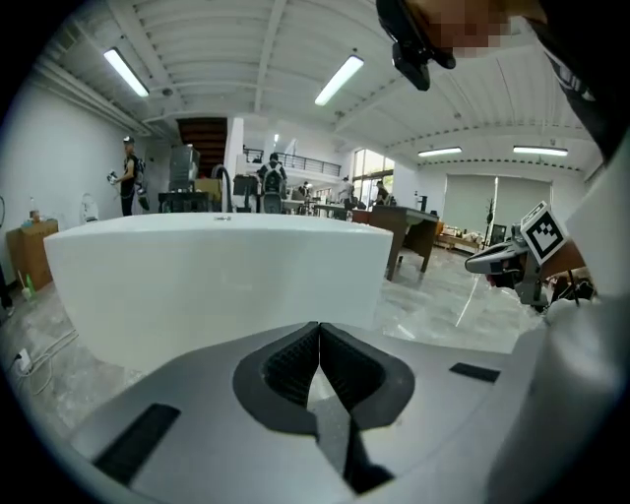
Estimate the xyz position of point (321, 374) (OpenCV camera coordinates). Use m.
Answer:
(0.019, 0.502, 0.500)

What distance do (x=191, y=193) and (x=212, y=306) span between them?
9.154 ft

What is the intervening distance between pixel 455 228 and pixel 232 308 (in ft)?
18.47

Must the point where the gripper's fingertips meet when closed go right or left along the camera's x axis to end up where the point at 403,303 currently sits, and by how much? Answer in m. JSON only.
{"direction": "right", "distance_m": 0.653}

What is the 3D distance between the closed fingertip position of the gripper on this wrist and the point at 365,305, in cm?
55.3

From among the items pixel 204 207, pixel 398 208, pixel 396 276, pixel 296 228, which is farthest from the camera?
pixel 204 207

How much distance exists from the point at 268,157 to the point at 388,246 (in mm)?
3205

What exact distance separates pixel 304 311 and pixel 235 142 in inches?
168.18

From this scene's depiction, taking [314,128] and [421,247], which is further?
[314,128]

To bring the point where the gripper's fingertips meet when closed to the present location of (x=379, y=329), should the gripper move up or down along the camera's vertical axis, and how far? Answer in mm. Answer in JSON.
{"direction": "down", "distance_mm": 396}

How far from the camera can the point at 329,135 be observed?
3.10 m

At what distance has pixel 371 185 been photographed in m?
5.11

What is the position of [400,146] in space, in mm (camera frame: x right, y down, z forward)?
(2295, -2884, 3285)

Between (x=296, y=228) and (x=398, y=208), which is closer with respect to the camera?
(x=296, y=228)

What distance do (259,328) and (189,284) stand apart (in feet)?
0.81

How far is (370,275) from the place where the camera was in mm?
535

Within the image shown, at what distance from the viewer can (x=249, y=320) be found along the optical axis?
16.06 inches

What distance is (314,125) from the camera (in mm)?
2849

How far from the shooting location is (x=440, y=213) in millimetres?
4022

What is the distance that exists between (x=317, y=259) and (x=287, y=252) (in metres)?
0.09

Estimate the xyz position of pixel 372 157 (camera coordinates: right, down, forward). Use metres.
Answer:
(2.111, -3.550, 4.894)

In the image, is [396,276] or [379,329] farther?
[396,276]

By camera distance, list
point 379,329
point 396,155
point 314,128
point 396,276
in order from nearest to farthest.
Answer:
point 379,329
point 396,276
point 314,128
point 396,155

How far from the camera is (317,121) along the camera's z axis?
2.83m

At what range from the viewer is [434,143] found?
2.63 meters

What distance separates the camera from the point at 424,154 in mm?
2916

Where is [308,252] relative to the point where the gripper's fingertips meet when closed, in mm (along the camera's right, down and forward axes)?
(-30, -48, 300)
